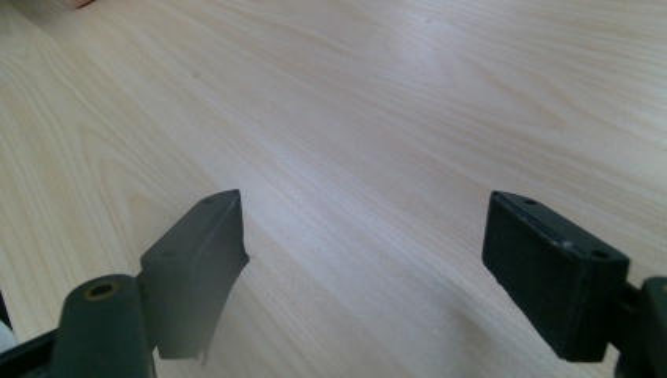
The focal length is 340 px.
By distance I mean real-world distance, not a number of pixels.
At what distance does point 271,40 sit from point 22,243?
193 millimetres

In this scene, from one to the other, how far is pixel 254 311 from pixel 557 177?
5.58 inches

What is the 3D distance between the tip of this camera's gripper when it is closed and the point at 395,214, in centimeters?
4.4

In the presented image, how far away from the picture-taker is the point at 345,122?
18.9 cm

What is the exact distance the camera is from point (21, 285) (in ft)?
0.535

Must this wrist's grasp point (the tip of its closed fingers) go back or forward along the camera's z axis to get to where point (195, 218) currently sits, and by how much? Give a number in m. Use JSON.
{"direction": "back", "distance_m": 0.033}

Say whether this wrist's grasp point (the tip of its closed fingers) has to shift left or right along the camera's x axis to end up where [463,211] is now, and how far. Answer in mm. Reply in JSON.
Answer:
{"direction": "right", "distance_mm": 47}

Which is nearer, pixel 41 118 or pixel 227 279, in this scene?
pixel 227 279

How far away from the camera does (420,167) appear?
0.537 ft

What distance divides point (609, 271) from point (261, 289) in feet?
0.382

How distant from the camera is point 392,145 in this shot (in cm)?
17.4

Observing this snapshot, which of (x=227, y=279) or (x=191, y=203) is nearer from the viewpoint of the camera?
(x=227, y=279)

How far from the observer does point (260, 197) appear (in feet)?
0.556

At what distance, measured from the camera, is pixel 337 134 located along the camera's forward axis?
18.4cm

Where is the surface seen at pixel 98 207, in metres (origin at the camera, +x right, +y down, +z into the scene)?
(-0.127, 0.010, 0.184)

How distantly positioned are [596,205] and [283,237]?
0.433 feet

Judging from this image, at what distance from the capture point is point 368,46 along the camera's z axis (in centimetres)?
22.3

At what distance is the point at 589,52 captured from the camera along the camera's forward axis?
0.188 m

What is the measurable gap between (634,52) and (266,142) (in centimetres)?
20.4

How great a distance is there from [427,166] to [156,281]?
0.426 ft

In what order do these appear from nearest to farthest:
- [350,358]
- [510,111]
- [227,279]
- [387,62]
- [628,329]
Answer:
[628,329]
[227,279]
[350,358]
[510,111]
[387,62]

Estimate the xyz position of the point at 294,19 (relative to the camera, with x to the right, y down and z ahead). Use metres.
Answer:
(-0.029, -0.127, 0.256)

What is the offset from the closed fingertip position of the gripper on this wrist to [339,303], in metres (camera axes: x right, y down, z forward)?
(-0.006, 0.038, 0.021)

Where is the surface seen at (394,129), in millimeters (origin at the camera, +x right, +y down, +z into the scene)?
(32, -31, 180)

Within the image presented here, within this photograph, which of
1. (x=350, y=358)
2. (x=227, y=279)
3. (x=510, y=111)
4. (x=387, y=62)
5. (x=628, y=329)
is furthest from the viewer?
(x=387, y=62)

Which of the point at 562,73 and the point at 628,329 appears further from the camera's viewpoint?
the point at 562,73

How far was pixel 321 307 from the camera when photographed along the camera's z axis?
5.27 inches
